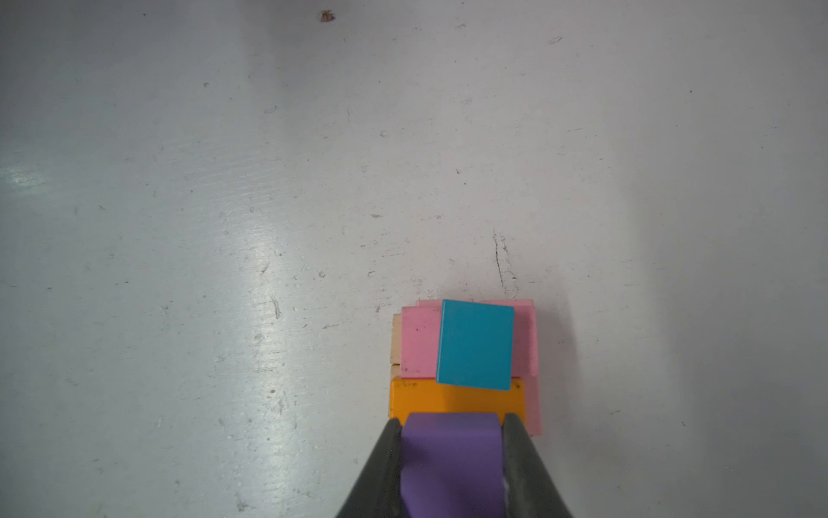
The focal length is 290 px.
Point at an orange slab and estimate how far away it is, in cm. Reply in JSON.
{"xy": [447, 397], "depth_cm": 12.6}
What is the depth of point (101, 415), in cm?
16.0
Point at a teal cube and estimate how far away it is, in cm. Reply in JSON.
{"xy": [475, 344], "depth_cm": 12.0}
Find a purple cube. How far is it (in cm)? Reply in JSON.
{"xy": [450, 458], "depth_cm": 7.8}
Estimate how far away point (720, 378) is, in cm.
16.5
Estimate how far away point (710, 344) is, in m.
0.169
